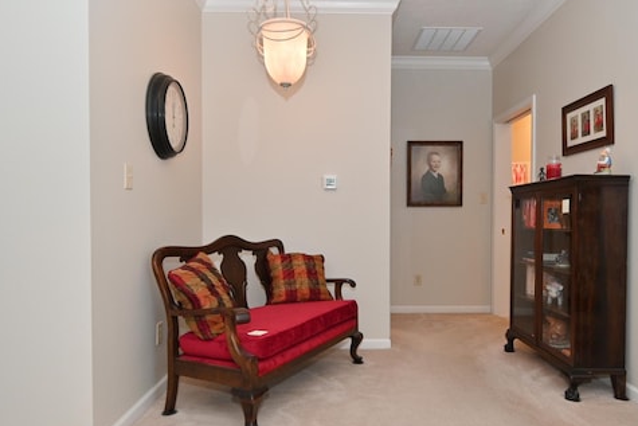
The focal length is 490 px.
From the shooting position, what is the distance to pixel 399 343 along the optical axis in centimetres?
403

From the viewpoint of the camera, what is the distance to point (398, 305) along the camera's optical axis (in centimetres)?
528

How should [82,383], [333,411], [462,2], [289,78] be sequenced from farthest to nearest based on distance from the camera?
[462,2], [289,78], [333,411], [82,383]

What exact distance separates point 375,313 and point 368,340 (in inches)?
8.8

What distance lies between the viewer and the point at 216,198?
12.8ft

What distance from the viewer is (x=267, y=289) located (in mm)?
3573

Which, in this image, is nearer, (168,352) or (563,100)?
(168,352)

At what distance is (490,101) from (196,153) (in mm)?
3297

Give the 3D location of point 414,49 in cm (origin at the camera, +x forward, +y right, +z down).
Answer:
(496, 98, -168)

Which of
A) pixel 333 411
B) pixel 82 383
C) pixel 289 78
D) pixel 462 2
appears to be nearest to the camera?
pixel 82 383

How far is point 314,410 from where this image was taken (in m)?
2.66

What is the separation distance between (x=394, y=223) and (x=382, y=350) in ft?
5.87

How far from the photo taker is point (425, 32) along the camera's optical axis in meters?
4.52

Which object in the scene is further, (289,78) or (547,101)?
(547,101)

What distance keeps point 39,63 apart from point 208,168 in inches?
71.2

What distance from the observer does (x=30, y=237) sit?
7.01ft

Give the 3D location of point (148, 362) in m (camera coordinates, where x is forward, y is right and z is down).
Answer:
(2.81, -0.97, 0.85)

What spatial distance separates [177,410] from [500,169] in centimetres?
399

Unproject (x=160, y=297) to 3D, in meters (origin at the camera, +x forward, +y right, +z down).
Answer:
(2.98, -0.95, 0.51)

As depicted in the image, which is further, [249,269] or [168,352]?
[249,269]

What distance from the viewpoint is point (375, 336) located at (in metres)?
3.87

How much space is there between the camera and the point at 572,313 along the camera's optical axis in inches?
108

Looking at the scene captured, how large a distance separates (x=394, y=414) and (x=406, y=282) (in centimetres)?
276
